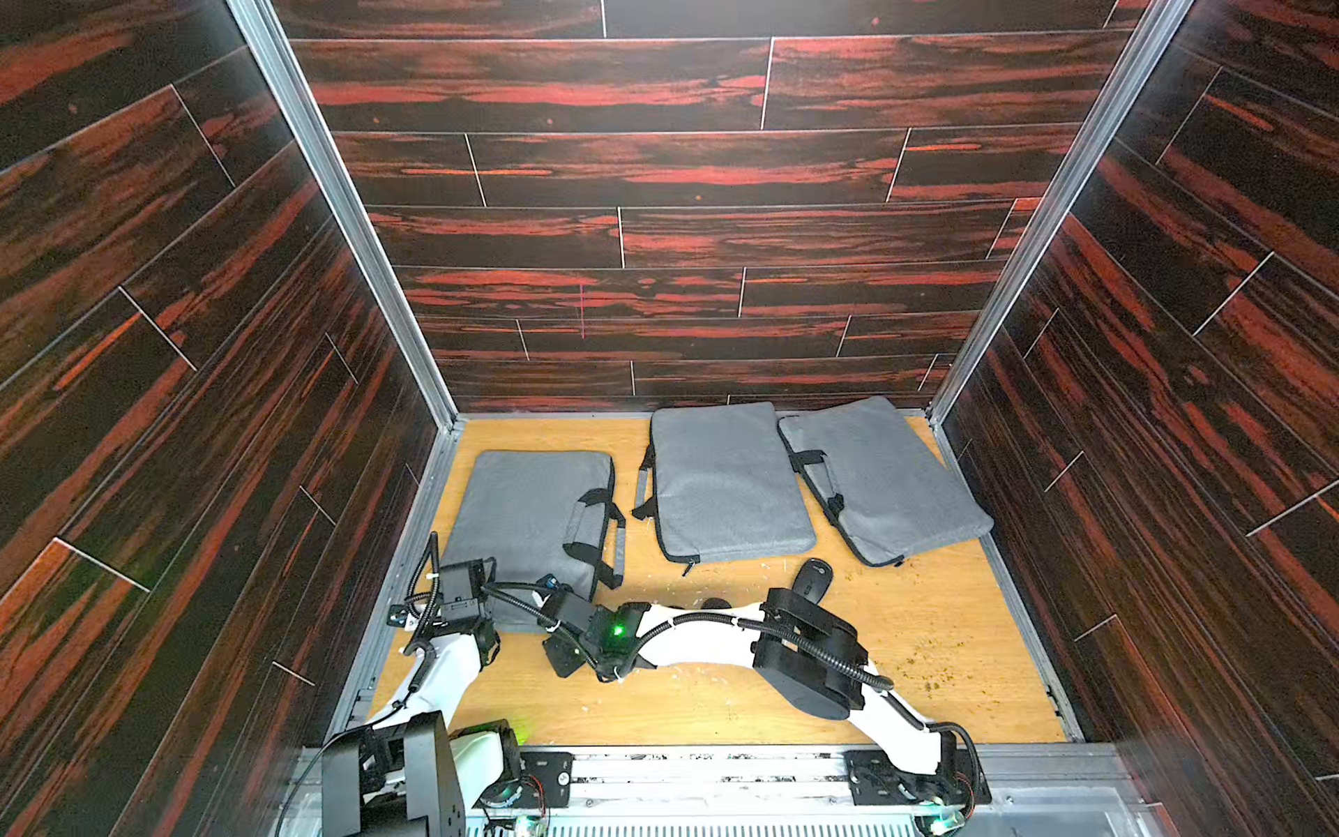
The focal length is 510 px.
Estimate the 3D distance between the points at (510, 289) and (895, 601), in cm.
93.1
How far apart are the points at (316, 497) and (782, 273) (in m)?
0.89
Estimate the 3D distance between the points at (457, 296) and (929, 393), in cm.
106.9
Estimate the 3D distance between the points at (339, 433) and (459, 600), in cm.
39.7
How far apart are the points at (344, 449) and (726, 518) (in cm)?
69.2
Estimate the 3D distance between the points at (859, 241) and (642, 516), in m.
0.65
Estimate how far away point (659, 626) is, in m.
0.61
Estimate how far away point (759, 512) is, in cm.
100.3
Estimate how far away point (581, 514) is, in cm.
100.5
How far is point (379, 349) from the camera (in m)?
0.98
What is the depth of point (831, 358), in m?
1.11
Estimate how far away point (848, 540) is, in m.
0.97
